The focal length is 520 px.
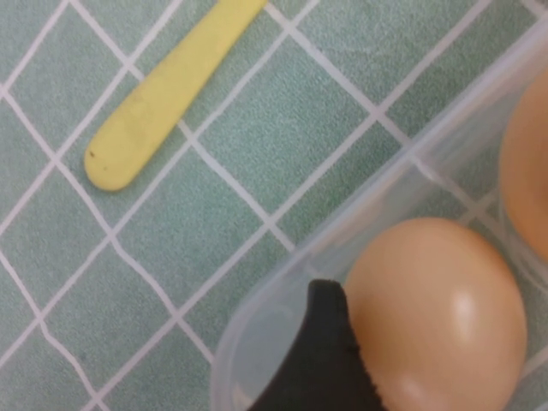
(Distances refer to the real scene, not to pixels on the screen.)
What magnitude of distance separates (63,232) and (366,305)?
0.136 meters

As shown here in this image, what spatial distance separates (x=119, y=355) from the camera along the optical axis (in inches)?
7.69

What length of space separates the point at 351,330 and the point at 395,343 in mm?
28

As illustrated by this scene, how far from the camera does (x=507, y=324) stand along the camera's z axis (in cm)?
11.5

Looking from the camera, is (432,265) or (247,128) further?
(247,128)

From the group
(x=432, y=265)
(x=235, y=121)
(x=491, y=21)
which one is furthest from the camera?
(x=235, y=121)

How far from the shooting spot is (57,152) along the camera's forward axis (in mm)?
209

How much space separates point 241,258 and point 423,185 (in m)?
0.064

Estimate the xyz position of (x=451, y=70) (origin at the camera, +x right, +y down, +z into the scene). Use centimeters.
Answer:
(5.4, -4.2, 15.4)

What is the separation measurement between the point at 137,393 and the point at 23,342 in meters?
0.058

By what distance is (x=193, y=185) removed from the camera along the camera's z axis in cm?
18.6

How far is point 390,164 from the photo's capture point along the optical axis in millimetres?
159

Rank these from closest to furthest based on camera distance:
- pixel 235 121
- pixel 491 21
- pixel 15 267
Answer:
pixel 491 21 → pixel 235 121 → pixel 15 267

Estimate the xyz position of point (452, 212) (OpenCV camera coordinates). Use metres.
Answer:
(0.053, 0.000, 0.152)

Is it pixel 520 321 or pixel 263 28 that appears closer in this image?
pixel 520 321

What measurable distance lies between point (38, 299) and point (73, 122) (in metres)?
0.073

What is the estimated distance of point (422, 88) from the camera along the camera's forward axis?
15.7 cm

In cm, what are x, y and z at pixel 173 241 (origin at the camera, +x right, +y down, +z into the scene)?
(-3.4, 1.1, 18.8)

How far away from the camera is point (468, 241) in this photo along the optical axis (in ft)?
0.405

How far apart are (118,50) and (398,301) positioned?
0.144 metres

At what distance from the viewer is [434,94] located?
0.510 feet

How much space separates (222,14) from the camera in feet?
0.573

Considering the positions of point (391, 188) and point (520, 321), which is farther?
point (391, 188)
